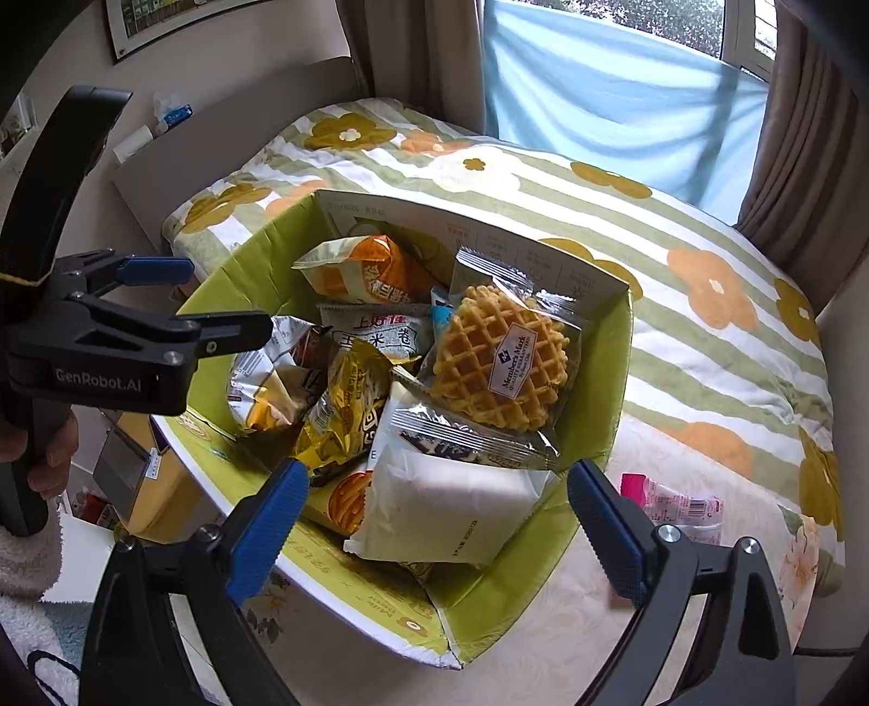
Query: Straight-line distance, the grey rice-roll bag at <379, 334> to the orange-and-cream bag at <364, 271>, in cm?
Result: 5.2 centimetres
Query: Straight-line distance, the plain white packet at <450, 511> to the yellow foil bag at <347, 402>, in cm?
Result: 8.4 centimetres
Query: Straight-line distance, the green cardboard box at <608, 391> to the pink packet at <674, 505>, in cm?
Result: 13.5 centimetres
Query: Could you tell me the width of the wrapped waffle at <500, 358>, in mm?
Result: 78 millimetres
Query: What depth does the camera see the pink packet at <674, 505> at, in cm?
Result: 19.7 centimetres
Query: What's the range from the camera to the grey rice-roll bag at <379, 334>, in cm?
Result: 26.0 centimetres
